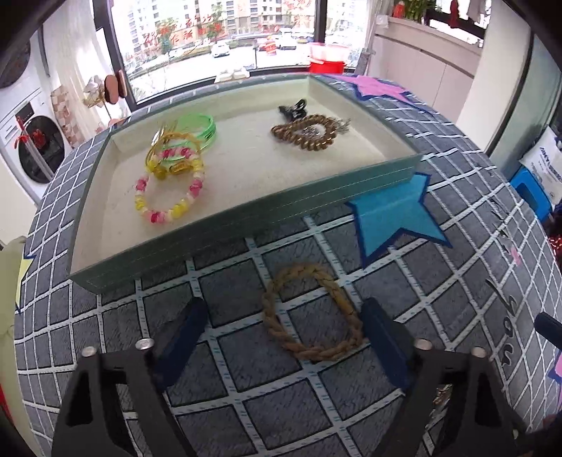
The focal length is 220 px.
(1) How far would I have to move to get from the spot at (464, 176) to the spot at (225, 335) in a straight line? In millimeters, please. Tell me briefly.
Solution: Looks like 294 millimetres.
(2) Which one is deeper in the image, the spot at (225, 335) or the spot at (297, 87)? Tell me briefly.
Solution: I'd go with the spot at (297, 87).
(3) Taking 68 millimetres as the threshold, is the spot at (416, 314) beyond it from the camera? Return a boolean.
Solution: True
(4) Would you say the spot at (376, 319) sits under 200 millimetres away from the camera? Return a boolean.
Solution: True
